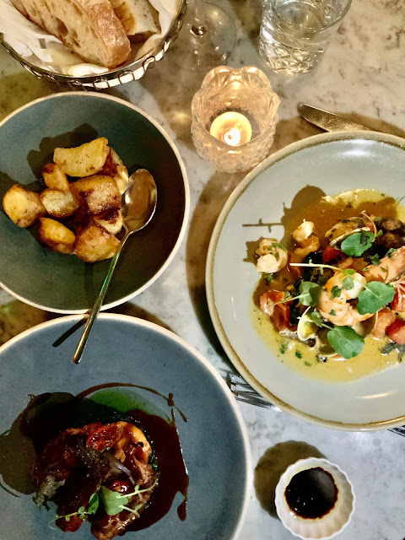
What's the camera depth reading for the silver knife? That's 54.0 cm.
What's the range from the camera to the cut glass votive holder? Roughly 54.2 cm from the viewpoint.
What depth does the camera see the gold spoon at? Approximately 51.1 cm.
